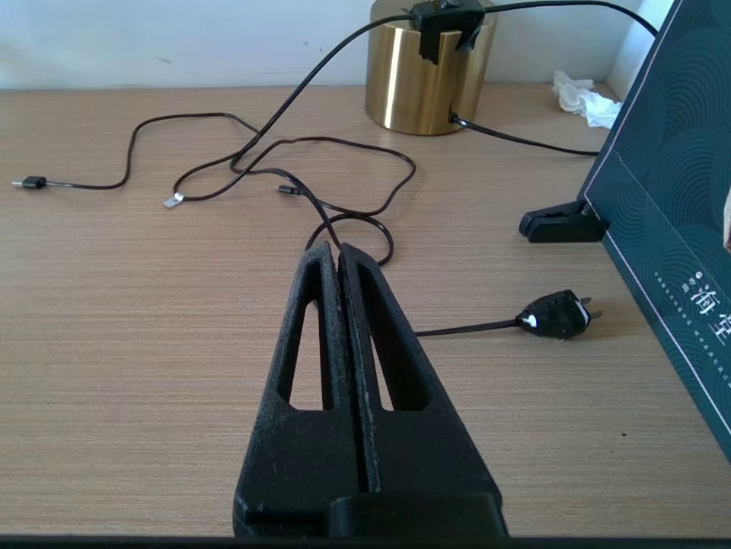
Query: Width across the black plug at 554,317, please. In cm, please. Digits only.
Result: 3.2
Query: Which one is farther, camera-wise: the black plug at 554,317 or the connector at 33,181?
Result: connector
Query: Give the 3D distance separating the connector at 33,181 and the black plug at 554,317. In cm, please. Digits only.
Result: 46.3
